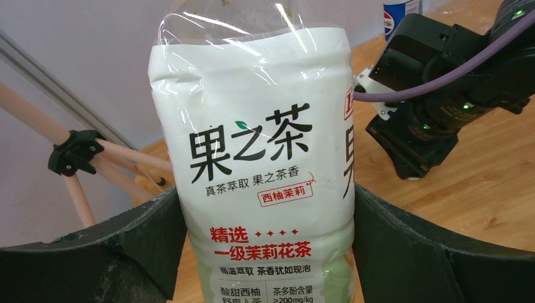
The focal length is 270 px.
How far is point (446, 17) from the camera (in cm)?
56.3
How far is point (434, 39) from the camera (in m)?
0.238
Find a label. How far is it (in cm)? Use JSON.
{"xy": [253, 103], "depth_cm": 9.6}
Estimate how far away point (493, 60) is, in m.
0.207
